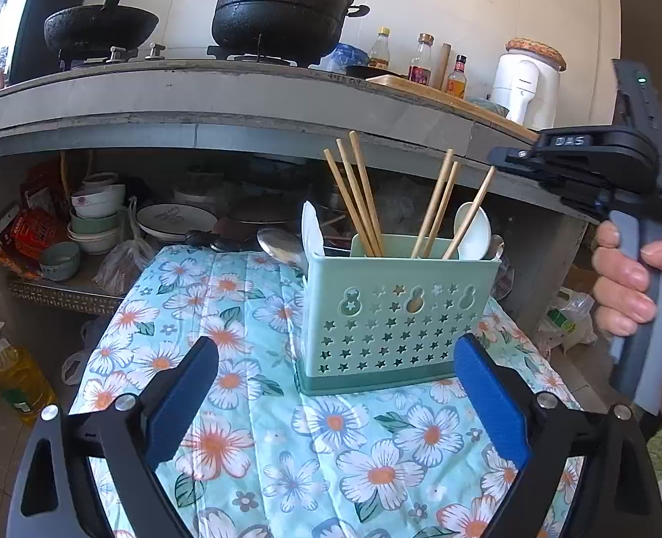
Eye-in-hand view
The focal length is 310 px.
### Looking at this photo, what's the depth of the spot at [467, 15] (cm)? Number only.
69.6

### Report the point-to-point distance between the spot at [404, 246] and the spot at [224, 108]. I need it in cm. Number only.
25.6

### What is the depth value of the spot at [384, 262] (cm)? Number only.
23.2

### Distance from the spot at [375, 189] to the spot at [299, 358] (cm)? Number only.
47.9

